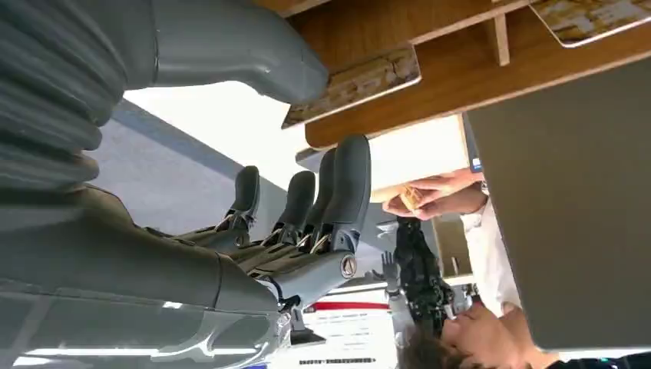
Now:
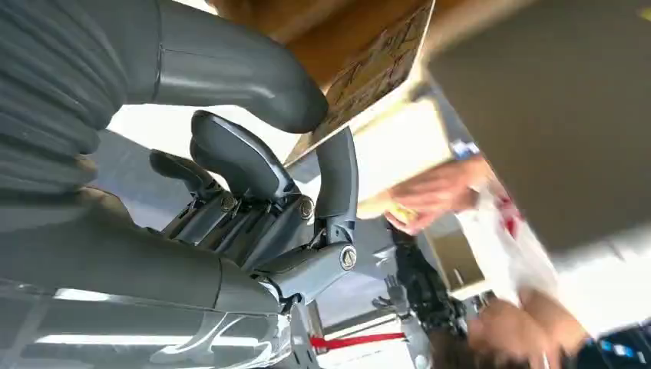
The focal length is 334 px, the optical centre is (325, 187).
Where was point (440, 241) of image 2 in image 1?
[444, 226]
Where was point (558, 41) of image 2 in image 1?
[602, 94]
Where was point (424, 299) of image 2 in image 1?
[416, 281]
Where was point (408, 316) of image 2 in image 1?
[397, 294]
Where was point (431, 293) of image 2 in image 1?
[424, 276]
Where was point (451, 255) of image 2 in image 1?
[451, 244]
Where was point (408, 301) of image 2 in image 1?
[399, 280]
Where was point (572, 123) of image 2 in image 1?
[590, 196]
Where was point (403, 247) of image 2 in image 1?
[406, 226]
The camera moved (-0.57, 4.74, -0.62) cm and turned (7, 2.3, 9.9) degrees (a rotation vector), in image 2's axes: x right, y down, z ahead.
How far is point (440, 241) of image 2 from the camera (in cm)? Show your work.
Match in image 1: (444, 226)
Lens distortion: small
With the camera's turn undone = (444, 226) rotated by (-7, -2.3, -9.9) degrees = (440, 247)
Parallax in y = 247 − 241 = 6 px, too small to triangulate
Depth ≈ 260.2 cm
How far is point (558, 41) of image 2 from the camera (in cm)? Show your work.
Match in image 1: (602, 94)
Lens distortion: small
With the camera's turn undone = (602, 94) rotated by (-7, -2.3, -9.9) degrees = (556, 97)
Parallax in y = 97 − 41 = 56 px
Pixels from centre = 97 − 187 = -90 px
Depth = (focal length × move down − pixels from centre × move ahead) ÷ parallax = (334 × 4.74 − (-90) × (-0.62)) ÷ 56 = (1583.16 − 55.8) ÷ 56 = 1527.36 ÷ 56 = 27.3 cm
